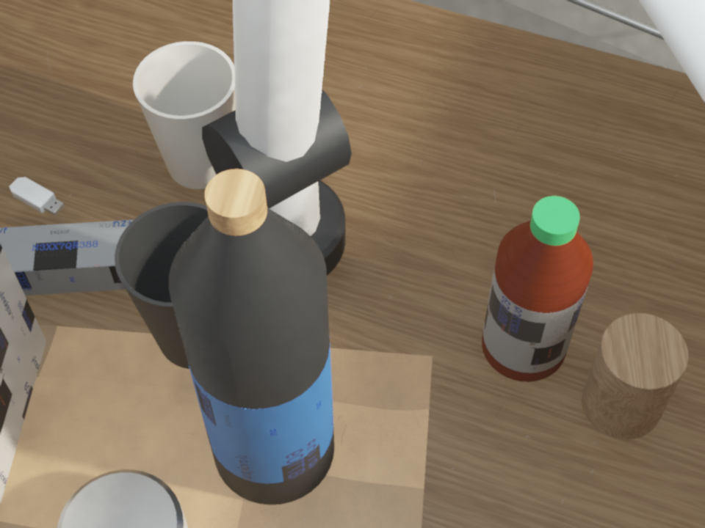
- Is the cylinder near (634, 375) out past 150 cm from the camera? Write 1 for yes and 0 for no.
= 0
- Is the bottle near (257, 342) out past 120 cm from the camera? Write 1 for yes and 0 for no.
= 0
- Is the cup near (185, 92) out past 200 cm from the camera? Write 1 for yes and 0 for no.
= 0
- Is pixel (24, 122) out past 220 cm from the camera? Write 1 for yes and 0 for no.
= 0
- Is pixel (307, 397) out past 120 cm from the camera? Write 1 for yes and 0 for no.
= 0
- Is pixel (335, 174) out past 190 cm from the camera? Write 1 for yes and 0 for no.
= 0
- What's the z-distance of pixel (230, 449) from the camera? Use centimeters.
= 74.1
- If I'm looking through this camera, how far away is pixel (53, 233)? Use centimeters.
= 89.2
